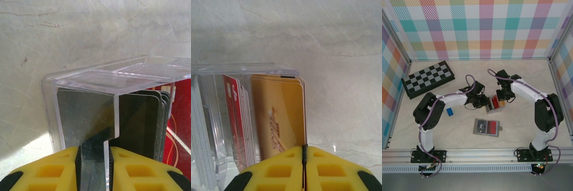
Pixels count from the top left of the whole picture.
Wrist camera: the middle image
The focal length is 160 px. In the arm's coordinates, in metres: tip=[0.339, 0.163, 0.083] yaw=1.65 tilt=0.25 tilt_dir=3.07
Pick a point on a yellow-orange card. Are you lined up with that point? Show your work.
Yellow-orange card: at (279, 115)
Spot straight below the gripper: (303, 147)
Error right in the image ≈ -0.016 m
Error up in the image ≈ 0.018 m
Image right, in the arm's axes = (cos(yaw), sin(yaw)) = (cos(1.65), sin(1.65)) = (-0.079, 0.997)
Image up, in the arm's axes = (-sin(yaw), cos(yaw)) = (-0.997, -0.079)
Move = error right × image right + error up × image up = -0.016 × (-0.079, 0.997) + 0.018 × (-0.997, -0.079) = (-0.017, -0.017) m
Goal = tip + move = (0.339, 0.163) + (-0.017, -0.017) = (0.322, 0.146) m
Length of the move = √((-0.017)² + (-0.017)²) = 0.024 m
Lined up (within 0.02 m)? 0.024 ≥ 0.02, so no
